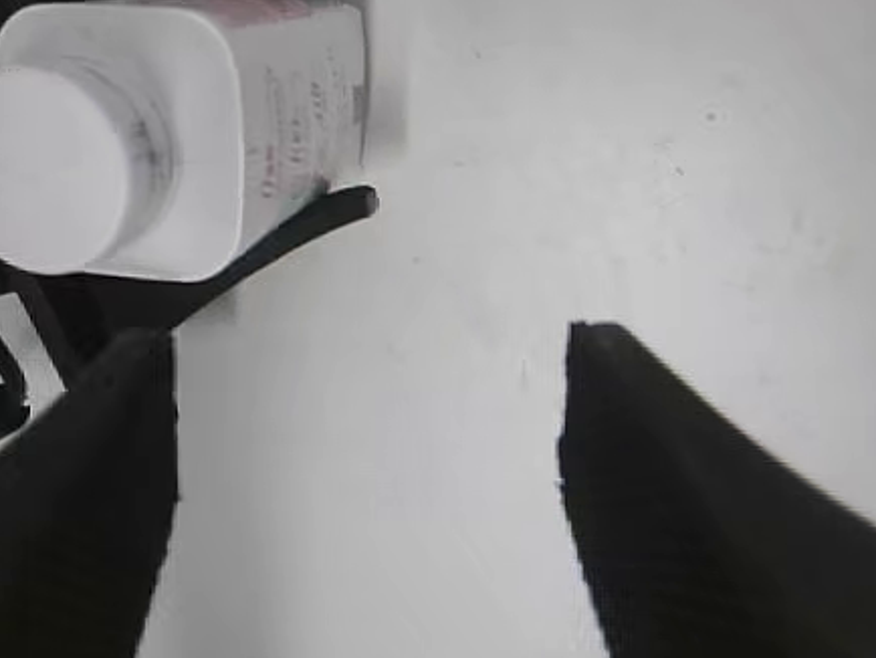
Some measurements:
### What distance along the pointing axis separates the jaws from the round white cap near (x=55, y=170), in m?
About 0.064 m, forward only.

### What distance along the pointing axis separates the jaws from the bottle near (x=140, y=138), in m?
About 0.063 m, forward only.

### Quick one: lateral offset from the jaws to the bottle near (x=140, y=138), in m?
About 0.039 m to the left.

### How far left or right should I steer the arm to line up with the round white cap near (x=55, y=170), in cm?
5.5 cm to the left, more or less.

